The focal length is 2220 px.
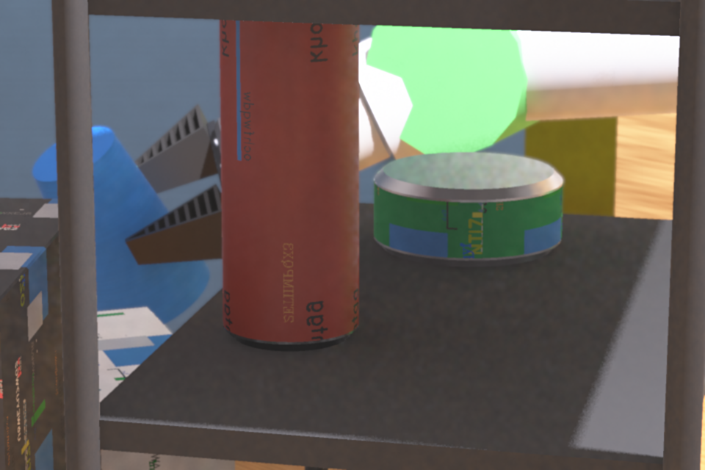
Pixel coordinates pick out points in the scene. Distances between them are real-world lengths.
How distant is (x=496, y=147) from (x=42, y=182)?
6.344 feet

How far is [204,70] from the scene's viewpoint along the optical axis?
10.443 feet

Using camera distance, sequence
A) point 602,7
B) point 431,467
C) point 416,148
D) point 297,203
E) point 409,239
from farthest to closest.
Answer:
point 416,148
point 409,239
point 297,203
point 431,467
point 602,7

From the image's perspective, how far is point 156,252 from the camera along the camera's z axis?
1.311m

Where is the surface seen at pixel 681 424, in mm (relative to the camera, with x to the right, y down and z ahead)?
(106, 61, 717)

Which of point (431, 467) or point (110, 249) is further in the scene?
point (110, 249)

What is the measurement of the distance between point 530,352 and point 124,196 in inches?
20.42

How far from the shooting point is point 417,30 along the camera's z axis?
1293 millimetres

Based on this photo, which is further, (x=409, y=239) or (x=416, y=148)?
(x=416, y=148)

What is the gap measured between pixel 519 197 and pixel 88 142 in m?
0.272

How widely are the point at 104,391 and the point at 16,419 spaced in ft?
0.780

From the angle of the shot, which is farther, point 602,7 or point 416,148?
point 416,148

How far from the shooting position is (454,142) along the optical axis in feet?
4.262

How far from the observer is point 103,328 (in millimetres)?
1145

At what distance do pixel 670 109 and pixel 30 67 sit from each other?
2.049 meters

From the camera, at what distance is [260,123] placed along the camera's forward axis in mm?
825

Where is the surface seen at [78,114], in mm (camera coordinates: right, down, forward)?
(-91, -40, 740)

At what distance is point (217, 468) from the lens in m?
1.042

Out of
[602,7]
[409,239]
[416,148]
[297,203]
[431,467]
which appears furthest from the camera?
[416,148]

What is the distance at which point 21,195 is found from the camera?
323.2 centimetres

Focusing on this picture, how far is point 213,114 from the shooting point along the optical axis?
10.496 ft

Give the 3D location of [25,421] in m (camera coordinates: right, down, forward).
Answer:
(-0.121, 0.069, 0.822)

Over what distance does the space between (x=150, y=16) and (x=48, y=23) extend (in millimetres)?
2476
